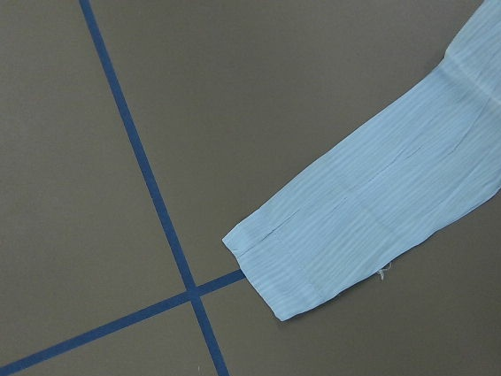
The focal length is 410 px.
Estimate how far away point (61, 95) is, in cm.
42.9
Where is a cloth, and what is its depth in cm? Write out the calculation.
Position in the image: (441, 149)
Endpoints: (380, 112), (468, 211)
Span in the image = √((468 − 380)² + (211 − 112)²) = 132 px
Actual span ≈ 13.1 cm
Distance from the camera = focal length × actual span / span in the image = 410 × 13.1 / 132 = 40.7 cm
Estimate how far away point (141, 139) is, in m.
0.421
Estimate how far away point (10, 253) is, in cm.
41.1
